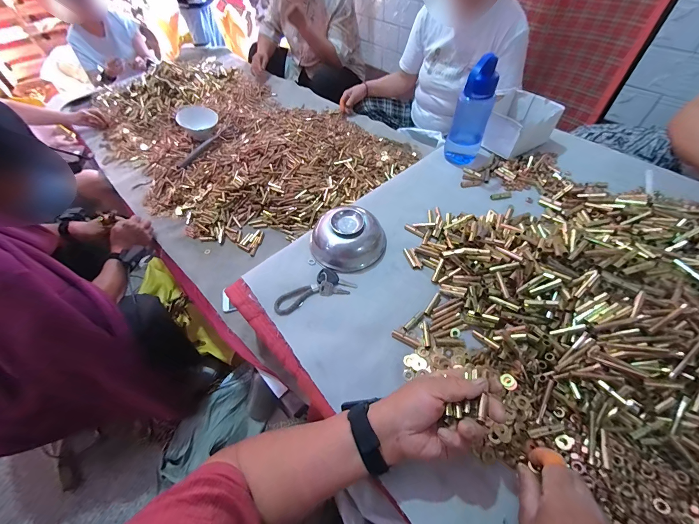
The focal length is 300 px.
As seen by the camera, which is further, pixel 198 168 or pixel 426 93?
pixel 426 93

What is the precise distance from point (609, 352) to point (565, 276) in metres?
0.109

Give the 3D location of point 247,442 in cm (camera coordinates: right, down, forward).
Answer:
(-12.7, 22.4, 36.9)

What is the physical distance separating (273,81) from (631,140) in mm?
1473

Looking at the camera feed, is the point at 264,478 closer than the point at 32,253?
Yes

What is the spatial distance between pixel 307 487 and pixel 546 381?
0.318m

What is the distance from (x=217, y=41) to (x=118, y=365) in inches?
93.69

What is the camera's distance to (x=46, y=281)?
578 mm

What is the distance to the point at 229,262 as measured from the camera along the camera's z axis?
2.685ft

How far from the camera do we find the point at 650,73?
1.051m

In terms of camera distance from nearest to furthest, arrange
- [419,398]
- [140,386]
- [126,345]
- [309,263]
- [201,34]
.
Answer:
[419,398] → [309,263] → [126,345] → [140,386] → [201,34]

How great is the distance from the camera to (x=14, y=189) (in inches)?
27.40

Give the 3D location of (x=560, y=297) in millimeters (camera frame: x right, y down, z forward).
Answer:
(302, 51, 426)

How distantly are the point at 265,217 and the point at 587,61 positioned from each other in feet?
4.688

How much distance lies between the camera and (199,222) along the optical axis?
89.4 cm

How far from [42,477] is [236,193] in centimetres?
106.1

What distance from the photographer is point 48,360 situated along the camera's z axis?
66.1 centimetres

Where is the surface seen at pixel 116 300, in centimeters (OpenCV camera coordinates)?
(-55.7, 9.2, 71.0)

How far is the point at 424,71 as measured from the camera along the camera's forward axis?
1.159 metres

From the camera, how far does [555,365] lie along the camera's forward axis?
0.389 m

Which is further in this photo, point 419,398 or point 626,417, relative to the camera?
point 626,417

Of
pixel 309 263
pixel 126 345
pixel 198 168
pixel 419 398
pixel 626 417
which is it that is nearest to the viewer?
pixel 419 398

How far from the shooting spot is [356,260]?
1.756 ft
